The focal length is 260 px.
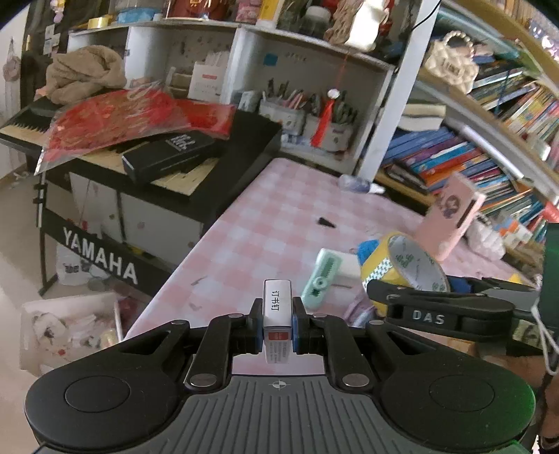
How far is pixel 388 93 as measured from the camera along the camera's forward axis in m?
0.477

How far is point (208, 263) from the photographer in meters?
0.305

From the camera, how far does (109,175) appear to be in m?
0.392

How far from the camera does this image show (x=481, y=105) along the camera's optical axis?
0.428 meters

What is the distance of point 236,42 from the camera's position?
531mm

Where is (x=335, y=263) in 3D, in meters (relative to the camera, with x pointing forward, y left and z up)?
(0.304, -0.065, -0.027)

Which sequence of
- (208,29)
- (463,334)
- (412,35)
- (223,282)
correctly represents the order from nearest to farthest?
1. (463,334)
2. (223,282)
3. (412,35)
4. (208,29)

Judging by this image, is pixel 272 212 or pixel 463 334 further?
pixel 272 212

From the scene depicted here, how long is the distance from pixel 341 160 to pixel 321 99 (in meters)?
0.202

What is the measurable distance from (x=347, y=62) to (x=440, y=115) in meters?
0.356

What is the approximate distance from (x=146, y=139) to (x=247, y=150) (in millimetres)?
206

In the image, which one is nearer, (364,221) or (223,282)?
(223,282)

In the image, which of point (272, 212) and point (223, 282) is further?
point (272, 212)

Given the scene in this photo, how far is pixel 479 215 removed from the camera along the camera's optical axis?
599 millimetres

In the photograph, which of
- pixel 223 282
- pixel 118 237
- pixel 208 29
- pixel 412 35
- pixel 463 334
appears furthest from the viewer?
pixel 118 237

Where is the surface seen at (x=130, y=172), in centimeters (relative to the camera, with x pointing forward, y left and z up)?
(35.5, 23.9, 10.9)

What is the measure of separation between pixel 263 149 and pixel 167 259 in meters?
0.782

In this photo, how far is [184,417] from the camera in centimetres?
4.5

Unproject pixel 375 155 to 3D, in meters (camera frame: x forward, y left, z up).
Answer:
(0.565, -0.223, 0.202)

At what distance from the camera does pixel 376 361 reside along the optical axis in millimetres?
74

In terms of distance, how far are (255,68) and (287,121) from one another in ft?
0.778

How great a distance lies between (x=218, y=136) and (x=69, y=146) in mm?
333

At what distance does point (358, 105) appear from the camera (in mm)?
718
